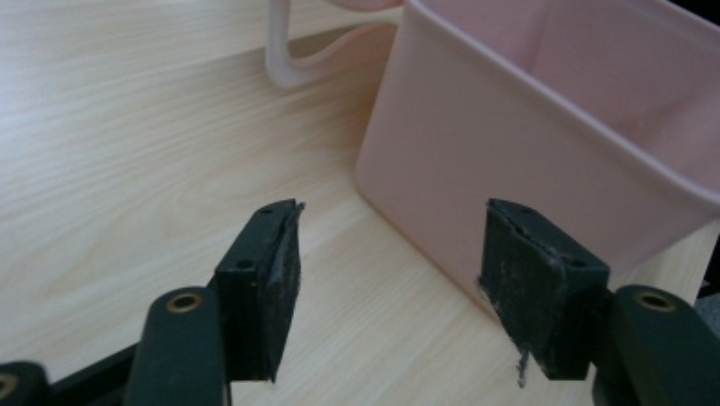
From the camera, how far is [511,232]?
8.8cm

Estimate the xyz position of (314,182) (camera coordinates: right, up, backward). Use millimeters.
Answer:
(-30, 13, -261)

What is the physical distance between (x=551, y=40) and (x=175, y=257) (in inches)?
12.66

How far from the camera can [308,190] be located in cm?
25.6

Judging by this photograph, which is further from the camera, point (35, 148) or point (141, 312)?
point (35, 148)

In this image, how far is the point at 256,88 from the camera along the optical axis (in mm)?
308

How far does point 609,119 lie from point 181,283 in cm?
33.2

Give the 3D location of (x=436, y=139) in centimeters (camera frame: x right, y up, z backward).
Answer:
(3.9, 3.3, -20.4)

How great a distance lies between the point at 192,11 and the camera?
354mm

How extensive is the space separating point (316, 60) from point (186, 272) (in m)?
0.204

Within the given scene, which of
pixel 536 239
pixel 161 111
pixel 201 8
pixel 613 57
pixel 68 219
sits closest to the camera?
pixel 536 239

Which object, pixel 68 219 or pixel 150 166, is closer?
pixel 68 219

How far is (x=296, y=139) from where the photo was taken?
0.930 ft

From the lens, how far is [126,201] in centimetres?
21.8

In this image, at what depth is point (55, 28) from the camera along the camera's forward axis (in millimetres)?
293

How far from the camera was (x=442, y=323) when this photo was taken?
220mm

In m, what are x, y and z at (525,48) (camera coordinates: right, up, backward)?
(0.139, 0.130, -0.328)

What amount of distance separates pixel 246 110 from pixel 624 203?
240mm

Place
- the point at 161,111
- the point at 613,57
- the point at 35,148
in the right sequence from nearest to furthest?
1. the point at 35,148
2. the point at 161,111
3. the point at 613,57

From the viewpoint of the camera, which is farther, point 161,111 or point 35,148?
point 161,111

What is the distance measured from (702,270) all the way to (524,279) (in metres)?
0.319

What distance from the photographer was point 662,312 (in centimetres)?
6.3

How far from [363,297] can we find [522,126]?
4.68 inches
